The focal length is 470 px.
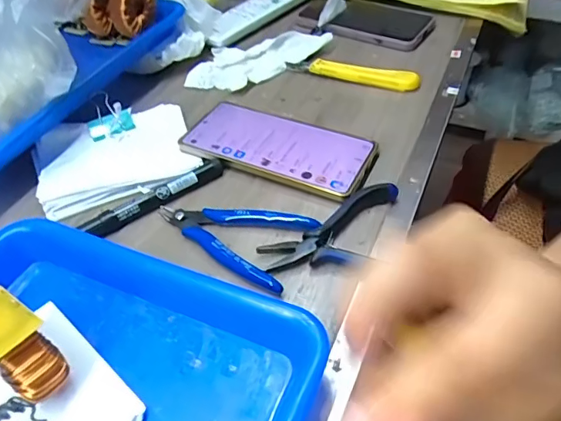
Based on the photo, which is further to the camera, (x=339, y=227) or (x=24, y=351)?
(x=339, y=227)

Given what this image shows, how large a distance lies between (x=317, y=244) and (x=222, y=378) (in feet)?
0.371

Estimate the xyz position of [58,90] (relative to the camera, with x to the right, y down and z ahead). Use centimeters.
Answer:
(-18.6, -10.0, 39.0)

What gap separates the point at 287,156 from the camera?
396 mm

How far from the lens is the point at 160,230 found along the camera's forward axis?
0.363m

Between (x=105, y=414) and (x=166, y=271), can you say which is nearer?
(x=105, y=414)

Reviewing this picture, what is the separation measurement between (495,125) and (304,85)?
1.012 meters

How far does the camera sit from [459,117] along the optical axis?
1384 millimetres

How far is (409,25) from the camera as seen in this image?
59.6 cm

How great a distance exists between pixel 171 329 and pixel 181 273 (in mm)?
37

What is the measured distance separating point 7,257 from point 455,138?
1.283 m

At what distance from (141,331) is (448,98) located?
0.354 meters

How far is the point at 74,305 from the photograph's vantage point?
0.318m

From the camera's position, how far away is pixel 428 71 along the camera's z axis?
55.3 cm

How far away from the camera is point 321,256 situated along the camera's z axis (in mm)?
324

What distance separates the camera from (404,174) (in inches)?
15.37

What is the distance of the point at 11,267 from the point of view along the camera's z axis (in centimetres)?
33.6

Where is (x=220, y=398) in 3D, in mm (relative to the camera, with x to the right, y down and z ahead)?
(-35, 109, 269)

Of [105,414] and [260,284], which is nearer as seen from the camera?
[105,414]

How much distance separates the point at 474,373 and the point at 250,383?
169mm

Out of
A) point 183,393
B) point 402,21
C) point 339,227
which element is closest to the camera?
point 183,393

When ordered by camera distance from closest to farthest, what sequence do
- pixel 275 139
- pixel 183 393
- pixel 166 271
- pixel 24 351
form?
pixel 24 351 < pixel 183 393 < pixel 166 271 < pixel 275 139

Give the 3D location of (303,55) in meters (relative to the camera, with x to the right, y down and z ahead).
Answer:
(0.025, -0.172, 0.515)
